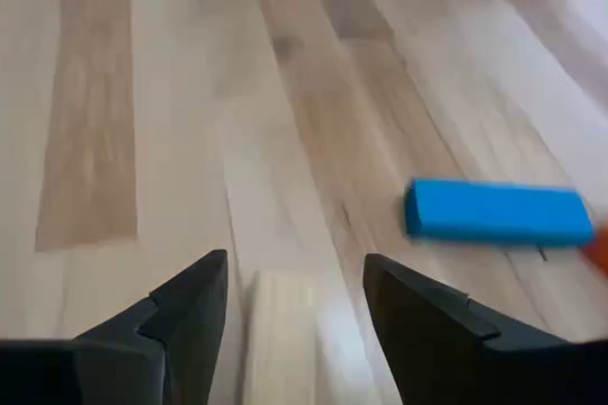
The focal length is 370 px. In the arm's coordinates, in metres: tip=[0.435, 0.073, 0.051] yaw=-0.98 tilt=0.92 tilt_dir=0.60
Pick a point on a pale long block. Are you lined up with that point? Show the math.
Pale long block: at (282, 339)
Where the gripper would land if lowered vertically: (292, 314)
Gap right in the picture ≈ -0.004 m
Gap up in the picture ≈ -0.010 m
Picture right, in the arm's axes = (cos(yaw), sin(yaw)) = (cos(-0.98), sin(-0.98)) = (0.557, -0.830)
Picture up, in the arm's axes = (-sin(yaw), cos(yaw)) = (0.830, 0.557)
Move = gap right × picture right + gap up × picture up = -0.004 × (0.557, -0.830) + (-0.010) × (0.830, 0.557) = (-0.011, -0.002) m
New position = tip + move = (0.435, 0.073) + (-0.011, -0.002) = (0.424, 0.071) m
Length of the move = √((-0.011)² + (-0.002)²) = 0.011 m
Lined up (within 0.02 m)? 0.011 < 0.02, so yes
